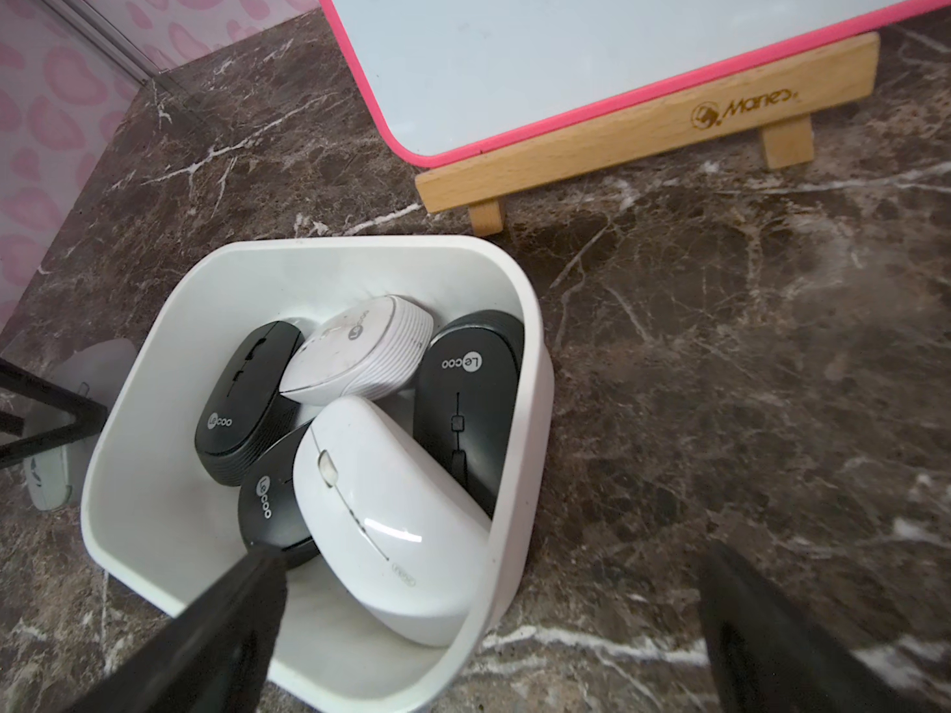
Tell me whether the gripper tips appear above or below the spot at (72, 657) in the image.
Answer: In the image, the gripper tips are above the spot at (72, 657).
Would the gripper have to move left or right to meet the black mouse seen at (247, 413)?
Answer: I'm going with left.
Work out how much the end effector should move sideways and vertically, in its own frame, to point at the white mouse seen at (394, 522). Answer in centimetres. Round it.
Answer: To line the gripper up with the white mouse seen at (394, 522) in its own frame, it should move 4cm to the left and 5cm down.
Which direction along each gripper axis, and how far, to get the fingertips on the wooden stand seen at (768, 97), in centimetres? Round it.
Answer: In the end effector's own frame, reaching the wooden stand seen at (768, 97) takes a move of 11cm to the right, 9cm up and 13cm forward.
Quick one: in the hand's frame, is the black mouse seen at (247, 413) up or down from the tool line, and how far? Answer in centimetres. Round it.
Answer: The TCP, moving up or down in the tool frame to center on the black mouse seen at (247, 413), needs to go 7cm down.
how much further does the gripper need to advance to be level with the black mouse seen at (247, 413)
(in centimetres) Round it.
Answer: I'd say 14cm.
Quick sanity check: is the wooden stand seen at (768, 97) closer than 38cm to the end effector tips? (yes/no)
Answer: yes
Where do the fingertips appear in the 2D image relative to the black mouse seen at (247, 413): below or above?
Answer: In the 2D image, the fingertips are below the black mouse seen at (247, 413).
